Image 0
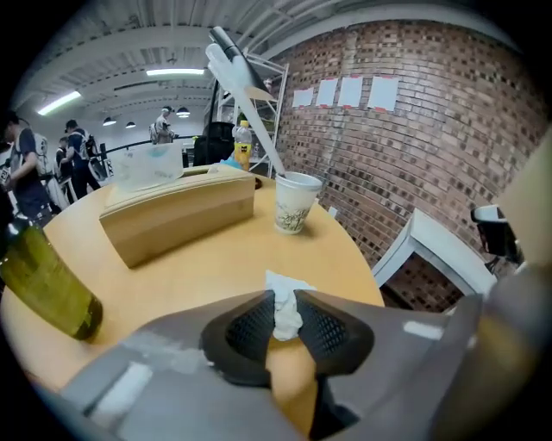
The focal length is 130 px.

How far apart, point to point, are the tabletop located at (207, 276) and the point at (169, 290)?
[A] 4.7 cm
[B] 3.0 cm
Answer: A
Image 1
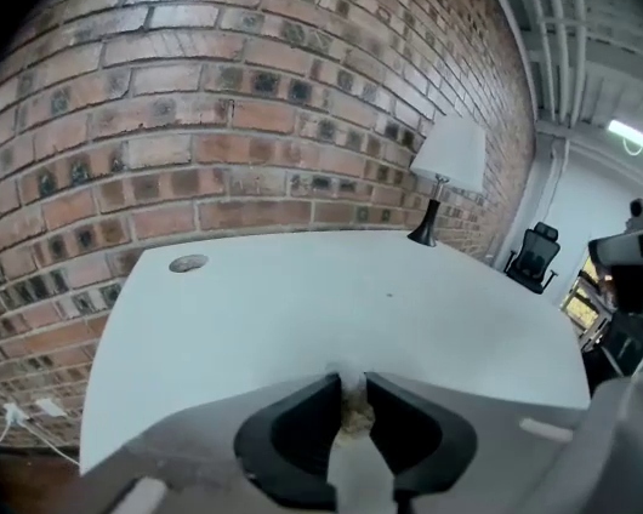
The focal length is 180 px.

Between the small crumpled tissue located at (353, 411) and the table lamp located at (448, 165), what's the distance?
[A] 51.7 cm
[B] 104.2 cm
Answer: A
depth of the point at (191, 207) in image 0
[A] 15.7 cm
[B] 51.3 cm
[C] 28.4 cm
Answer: A
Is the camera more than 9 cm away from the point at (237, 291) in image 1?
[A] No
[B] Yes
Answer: B
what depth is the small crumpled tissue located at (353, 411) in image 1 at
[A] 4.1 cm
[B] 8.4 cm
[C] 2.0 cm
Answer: B
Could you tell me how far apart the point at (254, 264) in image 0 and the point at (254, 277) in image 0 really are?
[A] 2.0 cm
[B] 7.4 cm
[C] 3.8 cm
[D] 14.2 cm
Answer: A
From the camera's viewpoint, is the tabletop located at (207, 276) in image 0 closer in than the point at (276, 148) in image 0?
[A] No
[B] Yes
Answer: B
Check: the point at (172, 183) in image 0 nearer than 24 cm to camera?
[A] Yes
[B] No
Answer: A
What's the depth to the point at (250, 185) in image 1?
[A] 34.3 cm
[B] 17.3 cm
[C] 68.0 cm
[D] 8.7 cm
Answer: A
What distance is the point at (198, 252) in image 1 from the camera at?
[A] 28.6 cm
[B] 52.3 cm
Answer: A
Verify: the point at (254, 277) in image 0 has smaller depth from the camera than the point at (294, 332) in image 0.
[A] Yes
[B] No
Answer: B
